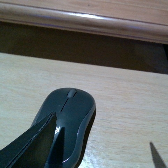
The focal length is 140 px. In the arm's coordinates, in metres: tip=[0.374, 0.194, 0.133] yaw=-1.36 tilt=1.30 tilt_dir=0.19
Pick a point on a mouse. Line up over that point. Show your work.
Mouse: pixel (67, 122)
Where the gripper would land: (103, 150)
Offset right in the picture ≈ -0.036 m
Offset up in the picture ≈ 0.012 m
Picture right, in the arm's axes = (cos(yaw), sin(yaw)) = (cos(-1.36), sin(-1.36)) = (0.209, -0.978)
Picture up, in the arm's axes = (-sin(yaw), cos(yaw)) = (0.978, 0.209)
Move = offset right × picture right + offset up × picture up = -0.036 × (0.209, -0.978) + 0.012 × (0.978, 0.209) = (0.004, 0.038) m
Goal = tip + move = (0.374, 0.194) + (0.004, 0.038) = (0.378, 0.232) m
Distance to move = √(0.004² + 0.038²) = 0.038 m
Lined up already (within 0.02 m)? 0.038 ≥ 0.02, so no
